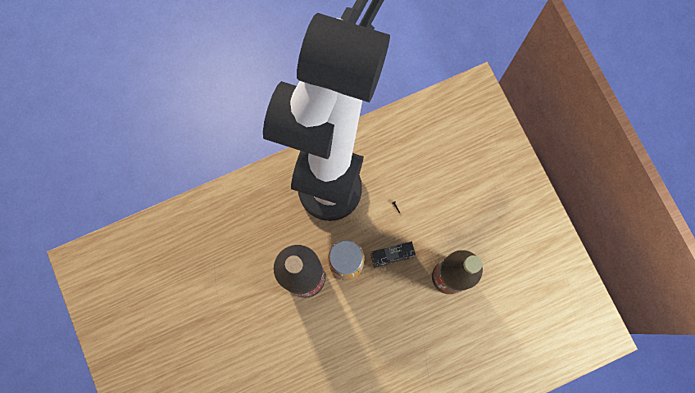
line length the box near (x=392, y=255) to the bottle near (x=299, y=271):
29 centimetres.
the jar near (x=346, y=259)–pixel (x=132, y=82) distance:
140 centimetres.
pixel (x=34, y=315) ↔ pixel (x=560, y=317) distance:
170 centimetres.
